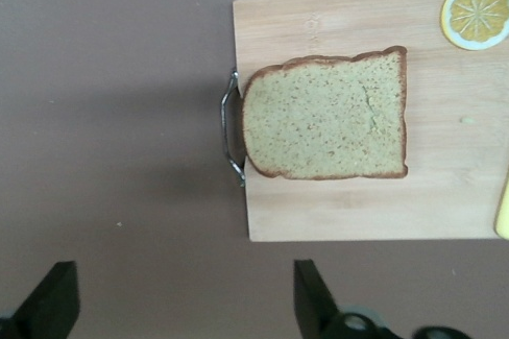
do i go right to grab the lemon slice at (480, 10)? yes
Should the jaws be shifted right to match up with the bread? yes
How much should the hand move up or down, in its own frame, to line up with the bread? The bread is 0.043 m up.
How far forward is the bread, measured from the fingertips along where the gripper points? 0.197 m from the fingertips.
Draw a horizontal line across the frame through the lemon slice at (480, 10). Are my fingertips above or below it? In the frame, the fingertips are below the lemon slice at (480, 10).
